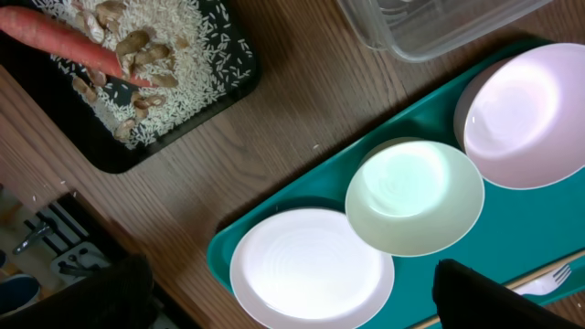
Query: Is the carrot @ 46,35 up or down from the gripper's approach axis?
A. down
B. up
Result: B. up
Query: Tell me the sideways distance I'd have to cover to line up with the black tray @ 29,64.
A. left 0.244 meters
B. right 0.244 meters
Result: A. left 0.244 meters
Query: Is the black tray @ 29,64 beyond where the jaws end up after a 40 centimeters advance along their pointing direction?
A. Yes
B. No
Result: B. No
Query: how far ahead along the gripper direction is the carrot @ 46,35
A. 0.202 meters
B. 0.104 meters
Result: A. 0.202 meters
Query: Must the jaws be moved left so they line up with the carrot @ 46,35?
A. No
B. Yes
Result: B. Yes
